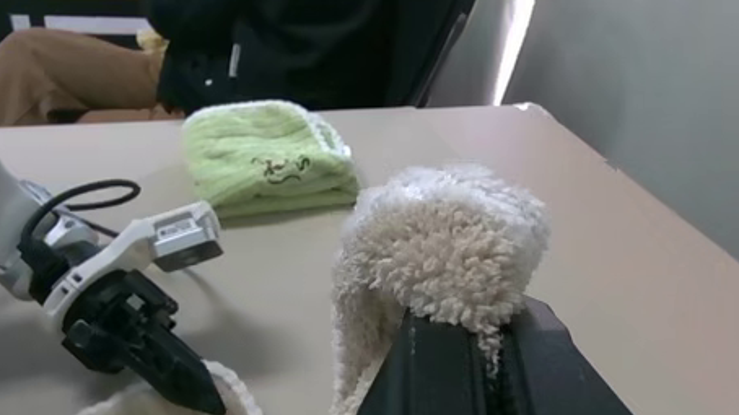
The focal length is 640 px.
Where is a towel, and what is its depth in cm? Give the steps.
Location: (262, 157)
Endpoints: (189, 165), (348, 148)
Span in pixels = sqrt((348 - 189)^2 + (165 - 148)^2) = 160 px
Actual span ≈ 14.9 cm
Distance = focal length * actual span / span in pixels = 640 * 14.9 / 160 = 59.6 cm
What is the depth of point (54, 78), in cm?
101.3
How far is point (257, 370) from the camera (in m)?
0.417
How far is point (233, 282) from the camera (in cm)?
48.5
